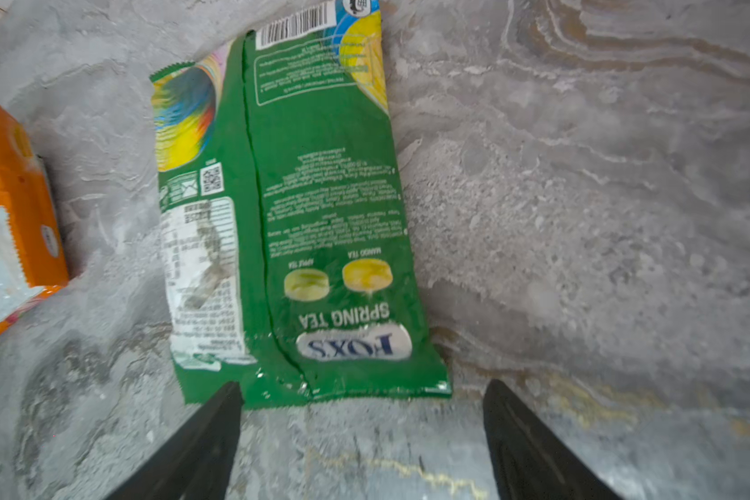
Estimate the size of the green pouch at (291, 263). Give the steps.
Real span ≈ 15.2 cm
Edges: (250, 31), (316, 400)
Span in pixels = √((316 − 250)² + (400 − 31)²) = 375 px
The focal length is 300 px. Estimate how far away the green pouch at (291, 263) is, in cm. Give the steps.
Depth = focal length × real span ÷ span in pixels = 300 × 15.2 ÷ 375 = 12.2 cm
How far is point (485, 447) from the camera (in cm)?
10.9
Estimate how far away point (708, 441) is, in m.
0.091
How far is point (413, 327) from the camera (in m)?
0.107
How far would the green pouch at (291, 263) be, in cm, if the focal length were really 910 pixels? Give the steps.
Depth = focal length × real span ÷ span in pixels = 910 × 15.2 ÷ 375 = 36.9 cm
